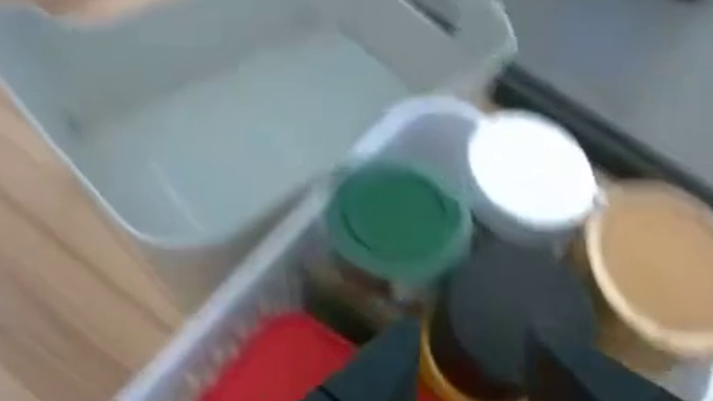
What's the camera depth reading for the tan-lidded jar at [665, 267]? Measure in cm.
16.2 cm
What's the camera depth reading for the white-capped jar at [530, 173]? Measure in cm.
18.3 cm
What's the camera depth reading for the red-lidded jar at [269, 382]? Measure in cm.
16.1 cm
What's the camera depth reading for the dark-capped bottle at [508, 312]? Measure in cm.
15.0 cm
